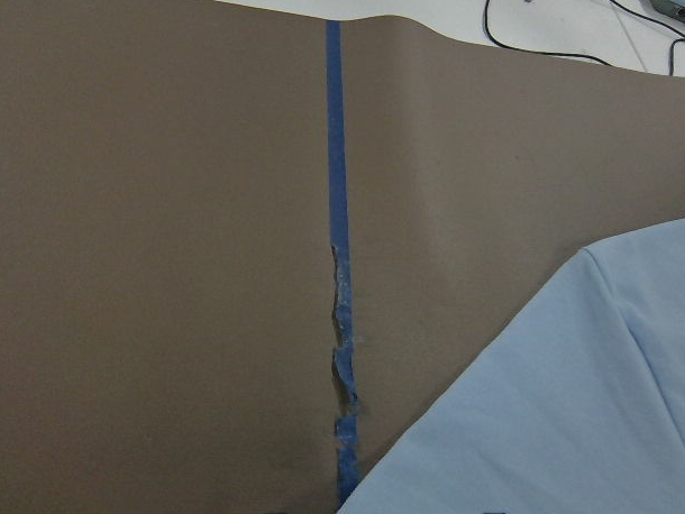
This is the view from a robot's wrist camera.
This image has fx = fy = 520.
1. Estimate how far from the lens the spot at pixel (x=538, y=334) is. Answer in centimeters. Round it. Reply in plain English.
Looks like 27 cm.
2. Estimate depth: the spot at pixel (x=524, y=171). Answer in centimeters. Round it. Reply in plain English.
Looks like 34 cm.
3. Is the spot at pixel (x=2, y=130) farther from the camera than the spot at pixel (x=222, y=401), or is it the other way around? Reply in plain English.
The spot at pixel (x=2, y=130) is further away.
